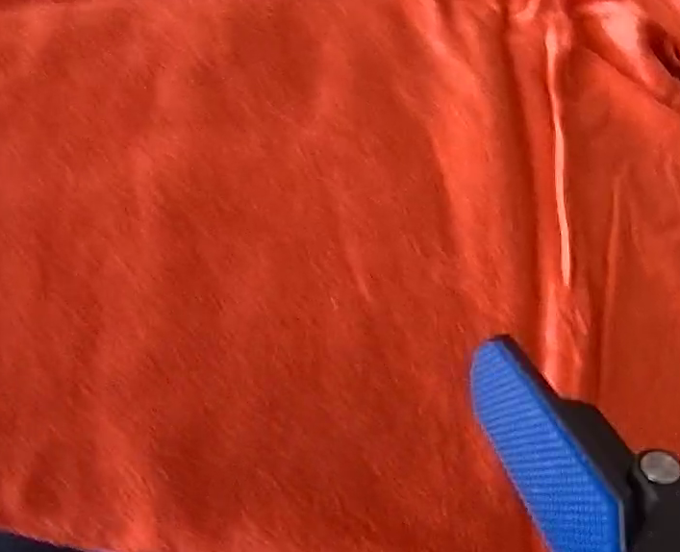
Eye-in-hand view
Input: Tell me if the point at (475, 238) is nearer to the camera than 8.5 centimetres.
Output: No
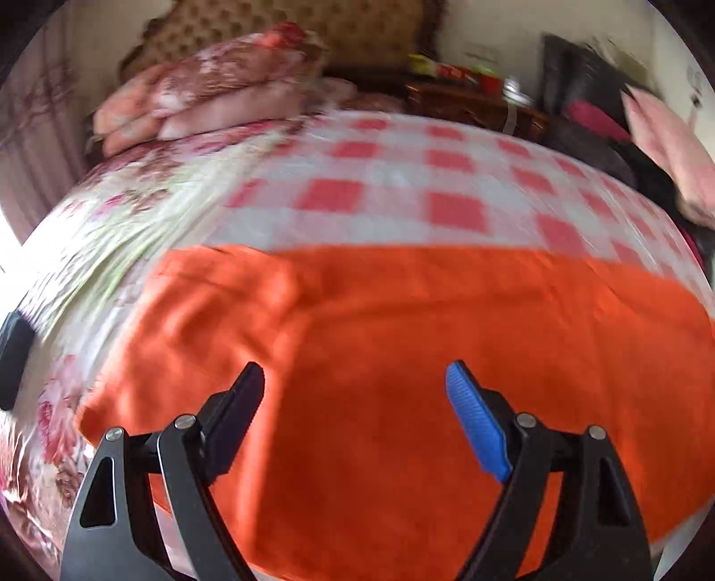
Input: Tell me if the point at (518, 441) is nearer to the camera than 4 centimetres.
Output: No
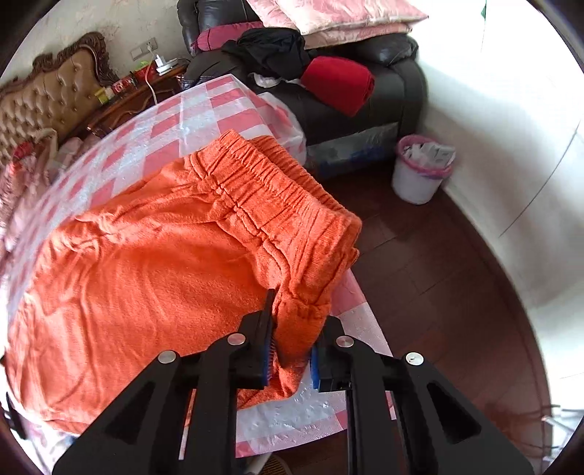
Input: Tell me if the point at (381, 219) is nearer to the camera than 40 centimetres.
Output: No
